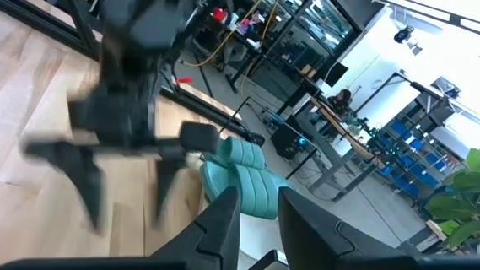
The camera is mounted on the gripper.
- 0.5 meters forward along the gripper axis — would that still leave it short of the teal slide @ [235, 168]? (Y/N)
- N
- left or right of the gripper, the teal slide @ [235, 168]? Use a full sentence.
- For alignment with the teal slide @ [235, 168], the direction of travel is left.
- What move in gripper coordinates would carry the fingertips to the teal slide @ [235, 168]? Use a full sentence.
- Using the gripper's own axes, the move from the fingertips to the teal slide @ [235, 168] is 0.017 meters left, 0.148 meters down and 0.350 meters forward.
